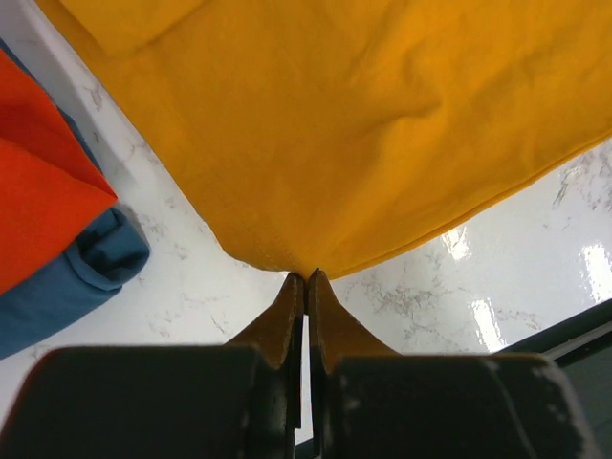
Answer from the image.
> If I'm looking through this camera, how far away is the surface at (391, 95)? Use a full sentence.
The surface at (391, 95) sits 18.4 cm from the camera.
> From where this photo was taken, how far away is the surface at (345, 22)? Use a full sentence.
The surface at (345, 22) is at a depth of 17.6 cm.
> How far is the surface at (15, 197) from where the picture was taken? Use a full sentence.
Along the camera's viewing axis, the surface at (15, 197) is 16.0 cm out.
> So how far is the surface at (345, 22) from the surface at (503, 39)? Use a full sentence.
A straight line from the surface at (345, 22) to the surface at (503, 39) would be 8.0 cm long.
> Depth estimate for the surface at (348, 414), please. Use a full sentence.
The camera is separated from the surface at (348, 414) by 3.1 cm.
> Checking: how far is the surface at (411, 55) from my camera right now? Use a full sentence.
From the lens, the surface at (411, 55) is about 18.1 cm away.
